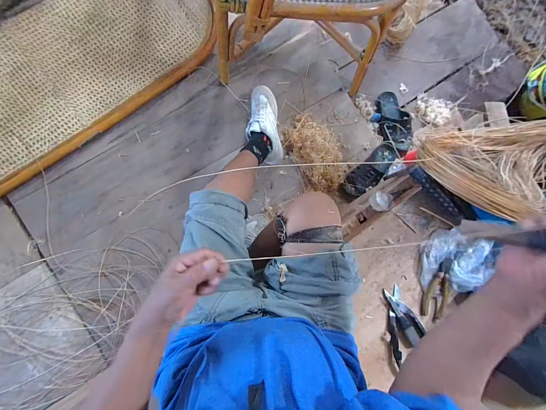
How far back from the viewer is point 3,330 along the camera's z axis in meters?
0.766

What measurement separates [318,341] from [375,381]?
343 millimetres

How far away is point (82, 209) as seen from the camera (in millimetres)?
823

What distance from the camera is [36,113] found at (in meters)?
0.786

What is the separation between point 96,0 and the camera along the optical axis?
2.611 ft

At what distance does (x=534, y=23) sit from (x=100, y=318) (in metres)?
2.330

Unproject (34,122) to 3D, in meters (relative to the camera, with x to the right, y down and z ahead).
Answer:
(-0.764, -0.264, 0.787)

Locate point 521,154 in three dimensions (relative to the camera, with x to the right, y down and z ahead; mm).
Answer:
(962, -194, 950)

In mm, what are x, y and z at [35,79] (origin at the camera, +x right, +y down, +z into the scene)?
(-756, -399, 780)

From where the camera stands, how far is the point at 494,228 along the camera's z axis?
0.994 feet

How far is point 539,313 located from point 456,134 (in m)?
0.816

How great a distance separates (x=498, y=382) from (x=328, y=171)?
2.191 ft

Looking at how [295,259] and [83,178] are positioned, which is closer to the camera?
[295,259]

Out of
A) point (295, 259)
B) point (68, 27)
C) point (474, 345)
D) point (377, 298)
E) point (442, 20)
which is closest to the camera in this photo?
point (474, 345)

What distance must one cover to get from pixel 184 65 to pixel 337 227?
2.549ft

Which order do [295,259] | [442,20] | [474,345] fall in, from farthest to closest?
[442,20] → [295,259] → [474,345]

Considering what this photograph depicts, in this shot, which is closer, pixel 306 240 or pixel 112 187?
pixel 306 240

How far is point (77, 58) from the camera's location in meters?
0.800

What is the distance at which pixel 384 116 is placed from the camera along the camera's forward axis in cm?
94.9

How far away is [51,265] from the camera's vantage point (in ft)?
2.605

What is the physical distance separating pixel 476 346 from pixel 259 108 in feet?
2.505

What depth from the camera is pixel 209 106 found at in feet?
2.905
